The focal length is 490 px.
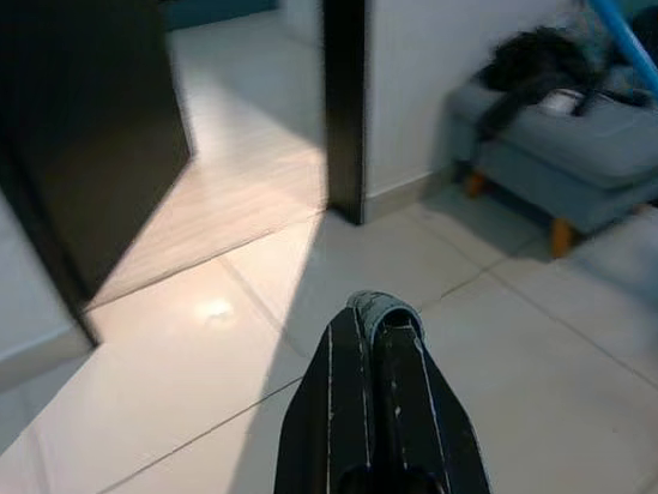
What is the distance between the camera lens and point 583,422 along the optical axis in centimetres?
87.5

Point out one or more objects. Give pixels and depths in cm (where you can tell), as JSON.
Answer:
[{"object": "tiled floor", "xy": [518, 380]}, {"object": "grey sofa", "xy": [591, 154], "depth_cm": 95.8}]

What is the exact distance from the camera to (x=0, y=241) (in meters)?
0.772

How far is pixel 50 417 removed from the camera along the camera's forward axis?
86.3cm

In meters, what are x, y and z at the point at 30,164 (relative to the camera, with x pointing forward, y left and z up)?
(0.818, 0.500, 0.138)

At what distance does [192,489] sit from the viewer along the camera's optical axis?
79.3 centimetres

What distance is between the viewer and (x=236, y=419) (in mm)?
882

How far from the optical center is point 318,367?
8.1 cm

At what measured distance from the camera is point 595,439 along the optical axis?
0.853 m

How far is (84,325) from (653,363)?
112.1 cm

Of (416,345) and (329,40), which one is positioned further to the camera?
(329,40)

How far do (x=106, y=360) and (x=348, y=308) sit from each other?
3.262ft

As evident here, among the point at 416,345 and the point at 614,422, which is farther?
the point at 614,422

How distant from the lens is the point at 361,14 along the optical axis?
3.194 ft

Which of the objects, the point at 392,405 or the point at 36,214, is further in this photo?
the point at 36,214

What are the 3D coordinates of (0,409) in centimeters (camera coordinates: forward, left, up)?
(88.0, 60.0, -29.7)

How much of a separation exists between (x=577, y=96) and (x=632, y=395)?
63.7cm

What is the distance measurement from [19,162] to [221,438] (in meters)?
0.574
